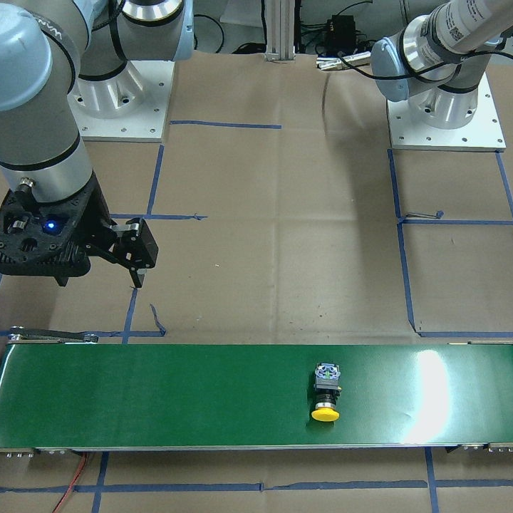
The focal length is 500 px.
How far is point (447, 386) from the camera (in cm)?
75.3
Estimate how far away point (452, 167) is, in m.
1.057
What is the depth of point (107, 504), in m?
0.713
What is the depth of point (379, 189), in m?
1.027
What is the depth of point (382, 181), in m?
1.035
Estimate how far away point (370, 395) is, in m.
0.743
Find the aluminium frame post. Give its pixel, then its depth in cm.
(279, 14), 108.9 cm
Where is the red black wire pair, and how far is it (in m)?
(85, 457), 0.736 m
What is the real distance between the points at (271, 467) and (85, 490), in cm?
26.9
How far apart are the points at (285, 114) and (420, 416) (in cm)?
70.9
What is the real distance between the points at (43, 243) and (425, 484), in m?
0.617
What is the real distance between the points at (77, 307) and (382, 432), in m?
0.557
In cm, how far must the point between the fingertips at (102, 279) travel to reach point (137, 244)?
10.8
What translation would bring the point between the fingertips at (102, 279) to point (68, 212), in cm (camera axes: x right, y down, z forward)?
3.4, -6.8, -15.3
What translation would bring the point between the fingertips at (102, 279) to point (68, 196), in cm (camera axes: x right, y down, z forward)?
3.2, -8.4, -15.1
